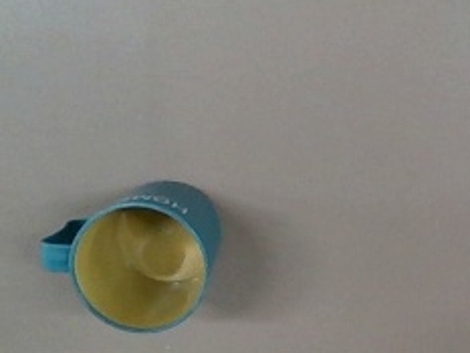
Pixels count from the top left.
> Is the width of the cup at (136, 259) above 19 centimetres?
no
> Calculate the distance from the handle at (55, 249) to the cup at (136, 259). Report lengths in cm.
around 9.0 centimetres
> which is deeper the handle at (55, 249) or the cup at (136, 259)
the cup
